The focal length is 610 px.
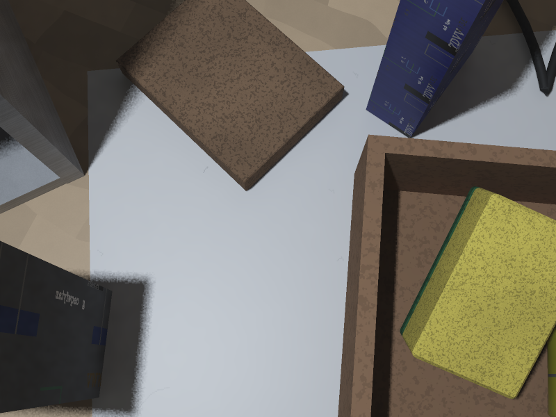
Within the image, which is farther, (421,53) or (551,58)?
(551,58)

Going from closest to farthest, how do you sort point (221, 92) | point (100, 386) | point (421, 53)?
point (421, 53), point (100, 386), point (221, 92)

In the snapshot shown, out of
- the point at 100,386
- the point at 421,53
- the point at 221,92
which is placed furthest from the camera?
the point at 221,92

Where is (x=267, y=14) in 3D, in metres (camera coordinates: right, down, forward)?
(-0.008, -0.147, 0.465)

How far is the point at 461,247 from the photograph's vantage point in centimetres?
31.3

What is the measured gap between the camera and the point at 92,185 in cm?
43.2

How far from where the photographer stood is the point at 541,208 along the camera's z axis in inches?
16.57

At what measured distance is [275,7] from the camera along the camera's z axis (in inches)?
18.35

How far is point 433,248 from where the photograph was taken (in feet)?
1.361

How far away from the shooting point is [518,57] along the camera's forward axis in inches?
17.84

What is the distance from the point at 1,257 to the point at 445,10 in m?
0.230

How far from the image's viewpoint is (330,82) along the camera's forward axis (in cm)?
42.7

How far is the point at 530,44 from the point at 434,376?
25.0cm

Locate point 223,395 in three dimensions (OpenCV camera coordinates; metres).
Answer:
(-0.035, 0.120, 0.395)

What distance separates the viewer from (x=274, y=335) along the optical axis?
40.4 centimetres

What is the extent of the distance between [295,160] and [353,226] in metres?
0.068

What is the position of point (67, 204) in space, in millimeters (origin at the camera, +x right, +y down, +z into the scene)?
(-147, -3, 429)

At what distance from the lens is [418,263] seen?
0.412 m

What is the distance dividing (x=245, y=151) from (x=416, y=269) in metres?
0.139

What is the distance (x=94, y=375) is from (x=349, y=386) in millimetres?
160

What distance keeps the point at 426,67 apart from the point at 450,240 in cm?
9.9

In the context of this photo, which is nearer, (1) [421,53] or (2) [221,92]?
(1) [421,53]

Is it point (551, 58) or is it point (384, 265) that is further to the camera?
point (551, 58)
